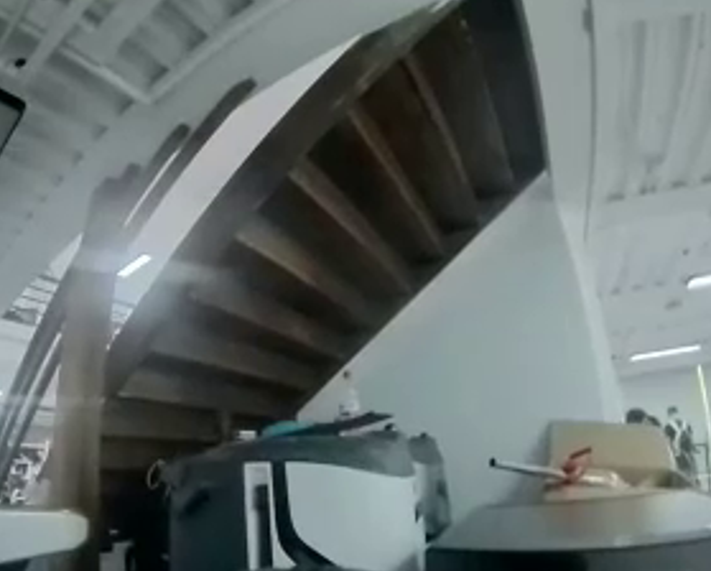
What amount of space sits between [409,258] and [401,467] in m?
1.513

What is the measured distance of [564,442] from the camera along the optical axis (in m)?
1.676

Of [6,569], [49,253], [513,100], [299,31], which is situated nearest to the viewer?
[6,569]

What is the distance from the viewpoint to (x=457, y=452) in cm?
193.2

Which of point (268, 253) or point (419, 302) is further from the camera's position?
point (419, 302)

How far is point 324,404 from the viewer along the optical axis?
7.518ft

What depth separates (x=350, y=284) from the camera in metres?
2.066

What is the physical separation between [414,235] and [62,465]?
6.380ft

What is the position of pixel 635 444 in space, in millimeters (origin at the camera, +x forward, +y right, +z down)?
(1505, 1344, 677)

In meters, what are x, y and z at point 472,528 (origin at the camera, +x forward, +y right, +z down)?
(0.680, 0.256, 0.492)

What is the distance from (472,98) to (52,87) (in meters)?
1.902

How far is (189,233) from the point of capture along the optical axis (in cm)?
138.5

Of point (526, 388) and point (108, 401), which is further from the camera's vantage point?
point (526, 388)

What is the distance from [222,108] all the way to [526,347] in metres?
1.856

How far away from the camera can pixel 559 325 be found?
1.999 meters

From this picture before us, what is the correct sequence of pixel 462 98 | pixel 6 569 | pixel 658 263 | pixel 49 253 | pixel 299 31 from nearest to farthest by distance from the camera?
pixel 6 569 < pixel 299 31 < pixel 462 98 < pixel 49 253 < pixel 658 263

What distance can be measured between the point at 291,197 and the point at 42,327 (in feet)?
5.224

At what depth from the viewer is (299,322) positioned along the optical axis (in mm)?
1935

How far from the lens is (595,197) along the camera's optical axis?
2.288m

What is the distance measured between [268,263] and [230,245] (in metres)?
0.192

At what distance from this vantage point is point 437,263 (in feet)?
7.540

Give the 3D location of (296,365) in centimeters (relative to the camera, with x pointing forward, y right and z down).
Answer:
(215.2, -33.6, 45.6)

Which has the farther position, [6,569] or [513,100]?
[513,100]
